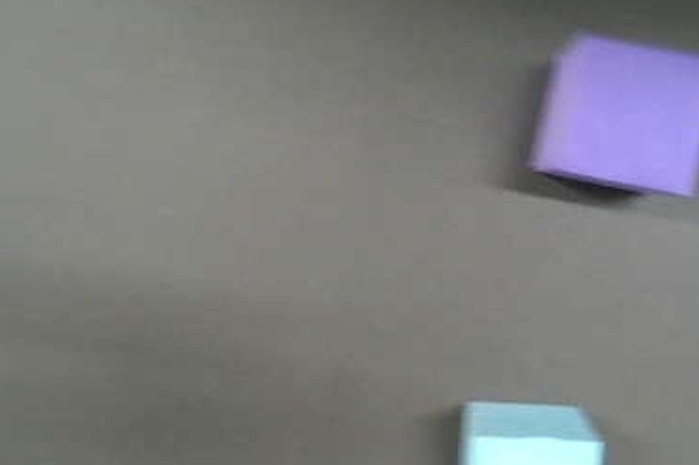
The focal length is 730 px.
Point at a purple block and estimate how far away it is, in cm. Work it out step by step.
Position in the image: (628, 109)
Edge pixels: (613, 184), (640, 46)
Span in the image = √((640 - 613)² + (184 - 46)²) = 141 px
Physical span ≈ 6.2 cm
Distance = focal length × physical span / span in the image = 730 × 6.2 / 141 = 32.1 cm
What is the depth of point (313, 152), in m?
0.396
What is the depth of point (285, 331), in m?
0.406
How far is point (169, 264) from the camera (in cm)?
40.8
